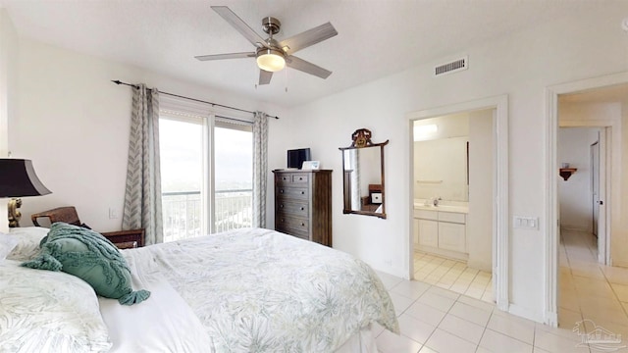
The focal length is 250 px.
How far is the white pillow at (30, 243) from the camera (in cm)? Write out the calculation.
Opposite edges: (9, 232), (48, 231)
True size ≈ 21.8 cm
Apparent size = sqrt((48 - 9)^2 + (232 - 231)^2) = 39 px
Distance = focal length * true size / apparent size = 250 * 21.8 / 39 = 139.7 cm
